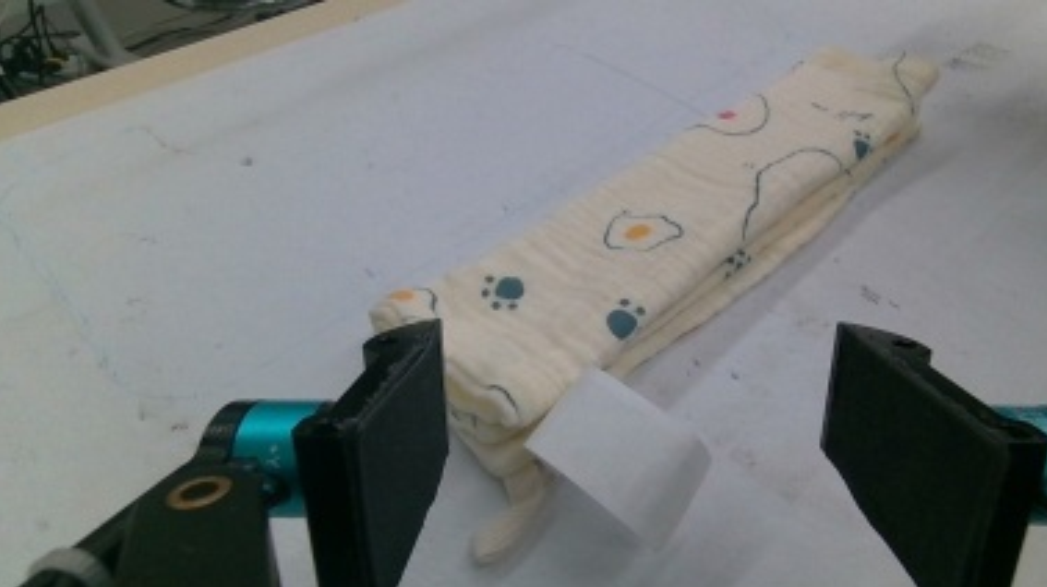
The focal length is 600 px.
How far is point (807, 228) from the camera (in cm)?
26.0
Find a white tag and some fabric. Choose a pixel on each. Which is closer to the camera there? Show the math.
White tag: pixel (630, 455), depth ≈ 15.6 cm
Fabric: pixel (621, 272), depth ≈ 20.7 cm
Compare the depths: 15.6 < 20.7
Closer: white tag
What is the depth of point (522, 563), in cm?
17.1
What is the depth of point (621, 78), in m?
0.34
